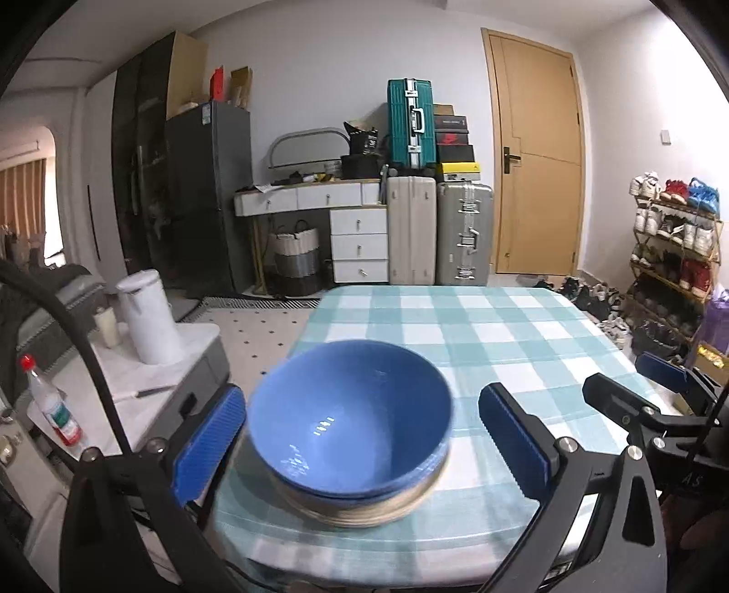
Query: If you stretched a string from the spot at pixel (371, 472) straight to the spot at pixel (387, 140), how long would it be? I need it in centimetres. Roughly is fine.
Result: about 186 centimetres
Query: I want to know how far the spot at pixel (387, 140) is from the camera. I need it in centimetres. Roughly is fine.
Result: about 162 centimetres
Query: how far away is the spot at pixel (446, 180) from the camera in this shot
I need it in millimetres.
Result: about 1556 millimetres
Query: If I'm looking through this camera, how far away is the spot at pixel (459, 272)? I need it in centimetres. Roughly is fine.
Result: about 168 centimetres
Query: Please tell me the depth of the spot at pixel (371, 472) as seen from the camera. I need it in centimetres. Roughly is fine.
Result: about 23 centimetres
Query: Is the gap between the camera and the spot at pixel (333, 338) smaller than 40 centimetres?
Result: no
